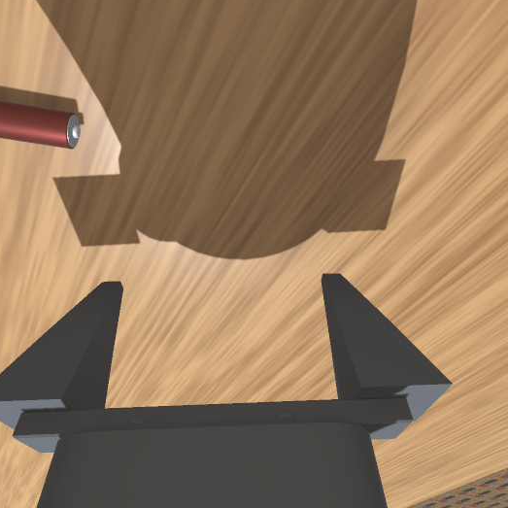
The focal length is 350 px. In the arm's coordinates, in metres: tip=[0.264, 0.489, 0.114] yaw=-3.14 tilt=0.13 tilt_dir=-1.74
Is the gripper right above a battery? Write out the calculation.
Battery: pixel (28, 123)
Spot straight below the gripper: (222, 242)
Offset right in the image ≈ -0.050 m
Offset up in the image ≈ 0.054 m
Image right, in the arm's axes = (cos(yaw), sin(yaw)) = (cos(-3.14), sin(-3.14)) = (-1.000, -0.002)
Image up, in the arm's axes = (-sin(yaw), cos(yaw)) = (0.002, -1.000)
Move = offset right × image right + offset up × image up = -0.050 × (-1.000, -0.002) + 0.054 × (0.002, -1.000) = (0.050, -0.054) m
Target = tip + move = (0.264, 0.489) + (0.050, -0.054) = (0.314, 0.435) m
Length of the move = √(0.050² + (-0.054)²) = 0.074 m
Lined up (within 0.02 m)? 0.074 ≥ 0.02, so no
